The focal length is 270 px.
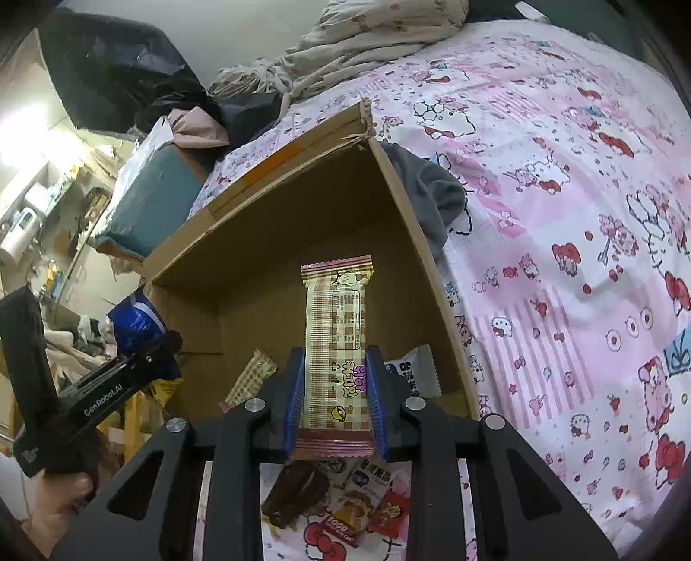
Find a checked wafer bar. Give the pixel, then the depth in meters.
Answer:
(337,332), 0.118 meters

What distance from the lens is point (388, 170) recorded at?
0.15 metres

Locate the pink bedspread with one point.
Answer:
(562, 216)

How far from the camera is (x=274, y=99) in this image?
755 millimetres

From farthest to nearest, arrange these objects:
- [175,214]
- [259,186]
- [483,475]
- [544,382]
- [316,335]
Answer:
[175,214] > [259,186] > [544,382] > [316,335] > [483,475]

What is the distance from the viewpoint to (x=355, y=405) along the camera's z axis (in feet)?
0.35

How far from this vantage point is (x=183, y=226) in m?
0.34

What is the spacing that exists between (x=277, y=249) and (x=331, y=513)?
272 millimetres

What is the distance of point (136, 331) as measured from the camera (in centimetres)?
16.3

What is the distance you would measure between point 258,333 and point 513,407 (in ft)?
0.88

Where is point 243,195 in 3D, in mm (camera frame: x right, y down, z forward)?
(-139, -139, 372)

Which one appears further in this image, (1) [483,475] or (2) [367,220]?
(2) [367,220]

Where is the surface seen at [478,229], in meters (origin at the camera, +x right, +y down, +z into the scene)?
(0.139, -0.056, 0.228)

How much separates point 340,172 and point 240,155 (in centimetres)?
70.4

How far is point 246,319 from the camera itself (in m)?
0.31

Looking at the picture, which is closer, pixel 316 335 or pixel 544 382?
pixel 316 335

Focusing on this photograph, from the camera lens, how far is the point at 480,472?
5.3 centimetres

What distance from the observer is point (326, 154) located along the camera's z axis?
164mm

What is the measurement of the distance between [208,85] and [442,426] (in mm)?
1275
